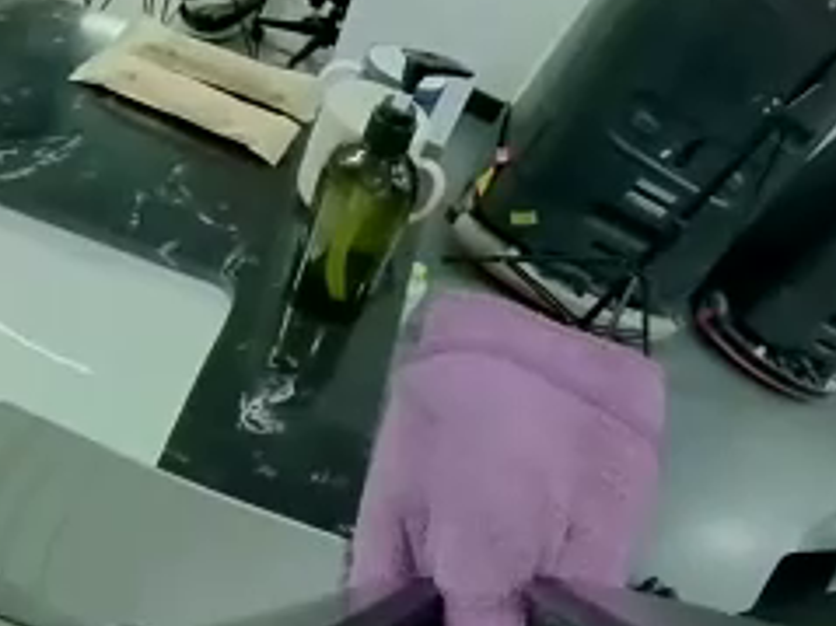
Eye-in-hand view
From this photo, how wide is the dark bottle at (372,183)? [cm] 5.7
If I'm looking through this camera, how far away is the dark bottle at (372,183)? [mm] 293
